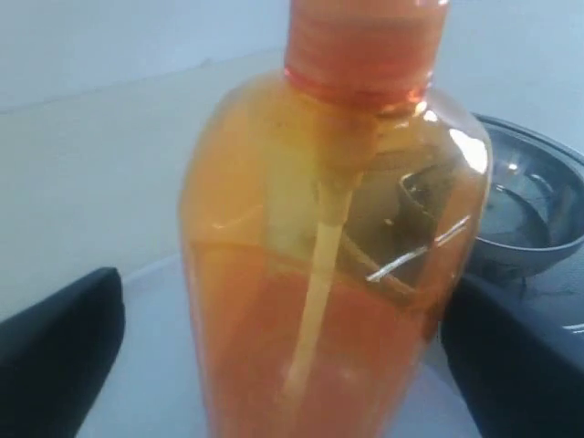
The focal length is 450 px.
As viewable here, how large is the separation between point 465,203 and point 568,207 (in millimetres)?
71

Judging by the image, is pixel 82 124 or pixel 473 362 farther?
pixel 82 124

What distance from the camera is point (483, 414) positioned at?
0.098 m

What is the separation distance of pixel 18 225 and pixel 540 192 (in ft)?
1.412

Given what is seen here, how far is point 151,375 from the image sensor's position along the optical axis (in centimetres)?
28.6

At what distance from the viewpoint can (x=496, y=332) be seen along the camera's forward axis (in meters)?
0.093

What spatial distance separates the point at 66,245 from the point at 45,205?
0.199ft

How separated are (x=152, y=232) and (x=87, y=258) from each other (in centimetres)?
5.4

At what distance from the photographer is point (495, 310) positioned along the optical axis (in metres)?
0.097

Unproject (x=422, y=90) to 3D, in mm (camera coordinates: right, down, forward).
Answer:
(175, -142, 594)

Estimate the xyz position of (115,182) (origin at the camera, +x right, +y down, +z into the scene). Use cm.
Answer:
(-16.8, -1.6, 43.2)

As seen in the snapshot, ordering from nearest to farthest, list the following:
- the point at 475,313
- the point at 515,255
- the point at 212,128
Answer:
the point at 475,313 → the point at 515,255 → the point at 212,128

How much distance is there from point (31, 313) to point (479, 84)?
63.8cm

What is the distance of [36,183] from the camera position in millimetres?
427

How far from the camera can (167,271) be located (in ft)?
1.137

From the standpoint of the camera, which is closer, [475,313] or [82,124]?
[475,313]

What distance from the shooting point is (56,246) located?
36.7 centimetres

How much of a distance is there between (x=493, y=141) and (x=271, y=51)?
0.392 m

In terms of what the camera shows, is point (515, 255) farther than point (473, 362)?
Yes

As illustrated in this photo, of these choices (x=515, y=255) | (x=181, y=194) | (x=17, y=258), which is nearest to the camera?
(x=515, y=255)

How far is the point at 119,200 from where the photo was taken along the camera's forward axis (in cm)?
41.3

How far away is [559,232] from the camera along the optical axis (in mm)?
331

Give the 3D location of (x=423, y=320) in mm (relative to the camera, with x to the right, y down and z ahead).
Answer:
(93, 85, 316)
